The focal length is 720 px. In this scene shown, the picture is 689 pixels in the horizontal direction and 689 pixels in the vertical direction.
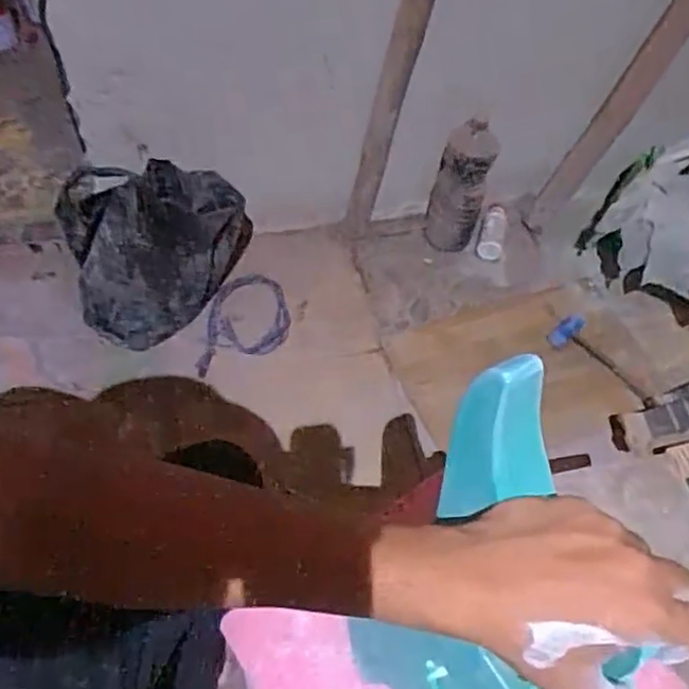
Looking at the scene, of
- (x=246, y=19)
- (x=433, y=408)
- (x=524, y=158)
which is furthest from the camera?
(x=524, y=158)

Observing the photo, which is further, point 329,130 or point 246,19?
point 329,130

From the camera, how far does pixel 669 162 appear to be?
1.281 metres

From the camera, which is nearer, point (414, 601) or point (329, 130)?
point (414, 601)

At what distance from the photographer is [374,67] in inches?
48.32

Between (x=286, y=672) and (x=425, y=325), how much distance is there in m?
0.816

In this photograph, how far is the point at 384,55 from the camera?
121.3 centimetres

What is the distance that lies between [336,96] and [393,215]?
0.309 metres

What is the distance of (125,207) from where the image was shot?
109.4 centimetres

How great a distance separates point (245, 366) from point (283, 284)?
197mm

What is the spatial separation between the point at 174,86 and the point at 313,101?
0.240m

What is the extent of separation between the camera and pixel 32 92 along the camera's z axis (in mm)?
1634

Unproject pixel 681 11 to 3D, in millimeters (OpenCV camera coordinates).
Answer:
(581, -575, 1235)

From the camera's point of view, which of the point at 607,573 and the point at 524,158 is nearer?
the point at 607,573

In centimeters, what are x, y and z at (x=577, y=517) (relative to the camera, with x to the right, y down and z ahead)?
(12.2, 9.1, 37.5)

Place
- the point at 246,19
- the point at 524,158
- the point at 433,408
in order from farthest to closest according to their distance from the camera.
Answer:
the point at 524,158, the point at 433,408, the point at 246,19

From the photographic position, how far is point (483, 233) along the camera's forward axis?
1.475m

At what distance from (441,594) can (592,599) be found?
0.238 feet

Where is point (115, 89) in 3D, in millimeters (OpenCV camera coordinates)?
(-384, -427, 1199)

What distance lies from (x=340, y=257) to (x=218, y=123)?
349 mm

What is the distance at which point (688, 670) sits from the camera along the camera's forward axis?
709 mm

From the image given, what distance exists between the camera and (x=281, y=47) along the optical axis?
3.909 feet

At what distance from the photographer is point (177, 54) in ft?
3.824
